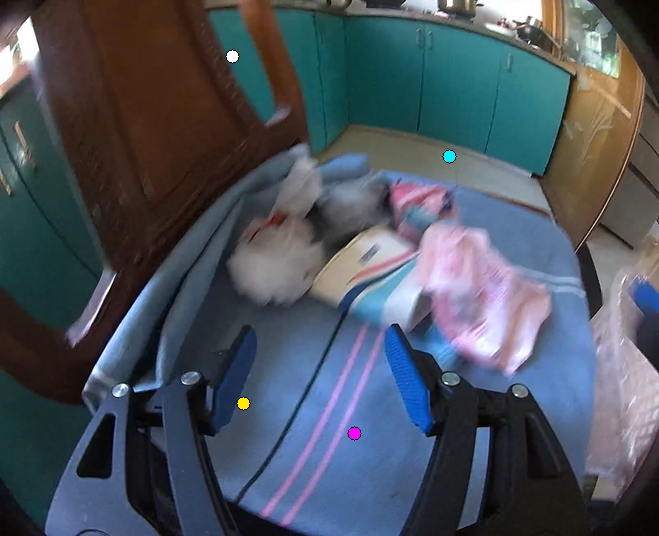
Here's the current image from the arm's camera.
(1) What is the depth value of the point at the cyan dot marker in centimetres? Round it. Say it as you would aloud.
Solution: One hundred sixteen centimetres.
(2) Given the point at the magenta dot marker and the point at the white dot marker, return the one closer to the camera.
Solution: The point at the magenta dot marker.
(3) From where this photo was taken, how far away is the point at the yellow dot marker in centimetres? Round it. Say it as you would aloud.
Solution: Sixteen centimetres.
